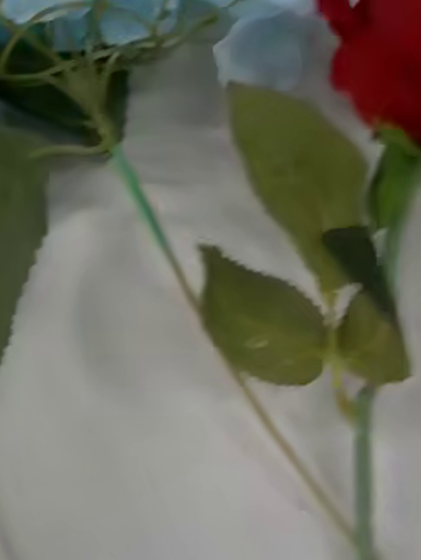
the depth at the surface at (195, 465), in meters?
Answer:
0.265
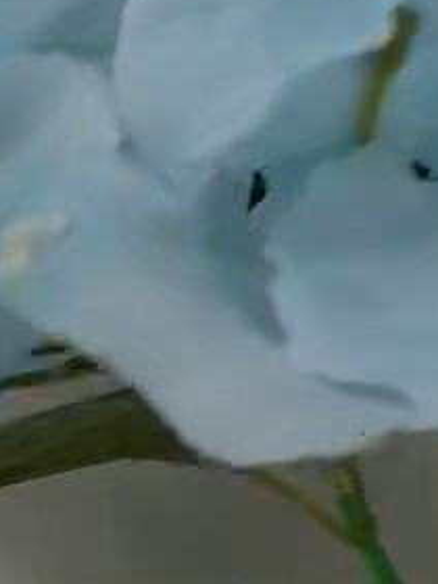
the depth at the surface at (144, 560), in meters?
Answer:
0.153
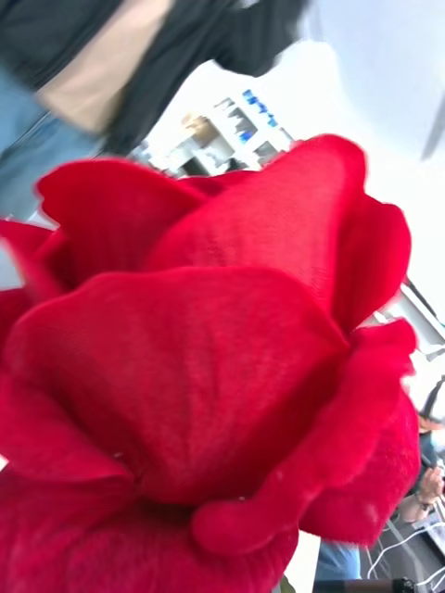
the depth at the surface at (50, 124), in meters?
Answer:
0.758
